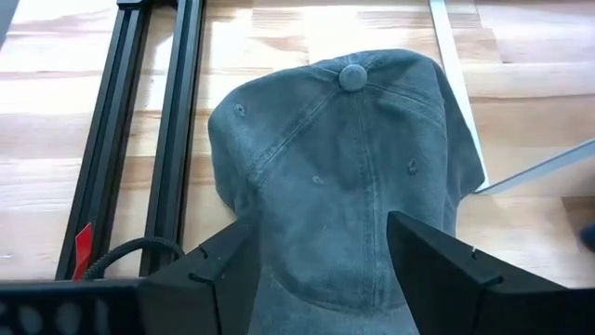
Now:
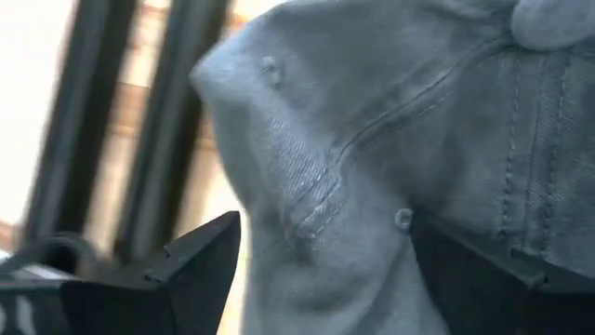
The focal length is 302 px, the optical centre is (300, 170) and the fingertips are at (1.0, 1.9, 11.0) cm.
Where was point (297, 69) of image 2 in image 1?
[252, 108]
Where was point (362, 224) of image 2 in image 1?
[286, 178]
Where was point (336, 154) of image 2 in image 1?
[274, 149]
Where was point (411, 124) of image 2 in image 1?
[312, 128]
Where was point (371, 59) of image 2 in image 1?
[285, 101]
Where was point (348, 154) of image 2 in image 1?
[281, 150]
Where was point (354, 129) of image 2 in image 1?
[284, 138]
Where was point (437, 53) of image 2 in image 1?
[316, 95]
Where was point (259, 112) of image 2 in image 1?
[234, 131]
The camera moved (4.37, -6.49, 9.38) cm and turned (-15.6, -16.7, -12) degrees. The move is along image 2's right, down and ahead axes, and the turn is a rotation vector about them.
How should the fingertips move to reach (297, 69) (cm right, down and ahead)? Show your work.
Match in image 1: (252, 108)
Lens distortion: small
Without the rotation = (252, 108) rotated by (15.6, 16.7, 12) degrees = (365, 14)
Disparity in x = 365 - 297 = 68 px
Pixels from centre = 365 - 300 = 65 px
Depth = (focal length * move right - pixels from centre * move ahead) / disparity = (302 * 4.37 - 65 * 9.38) / 68 = (1319.74 - 609.7) / 68 = 710.04 / 68 = 10.4 cm
Right of the camera = (x - centre x) * depth / focal length = (297 - 300) * 10.4 / 302 = -0.1 cm
Down from the camera = (y - centre y) * depth / focal length = (69 - 170) * 10.4 / 302 = -3.5 cm
Offset = (right, down, depth) - fingertips = (-0.1, -3.5, 10.4) - (1.0, 1.9, 11.0) = (-1.1, -5.4, -0.6) cm
Between the fingers? no
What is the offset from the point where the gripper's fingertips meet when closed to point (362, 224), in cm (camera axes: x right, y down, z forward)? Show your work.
Match in image 1: (286, 178)
Lens distortion: small
Without the rotation = (286, 178) rotated by (15.6, 16.7, 12) degrees = (384, 100)
Disparity in y = 100 - 224 = -124 px
Pixels from centre = 100 - 170 = -70 px
Depth = (focal length * move down - pixels from centre * move ahead) / disparity = (302 * (-6.49) - (-70) * 9.38) / (-124) = (-1959.98 - (-656.6)) / (-124) = -1303.38 / (-124) = 10.5 cm
Right of the camera = (x - centre x) * depth / focal length = (362 - 300) * 10.5 / 302 = 2.2 cm
Down from the camera = (y - centre y) * depth / focal length = (224 - 170) * 10.5 / 302 = 1.9 cm
Offset = (right, down, depth) - fingertips = (2.2, 1.9, 10.5) - (1.0, 1.9, 11.0) = (1.2, 0.0, -0.5) cm
Between the fingers? yes
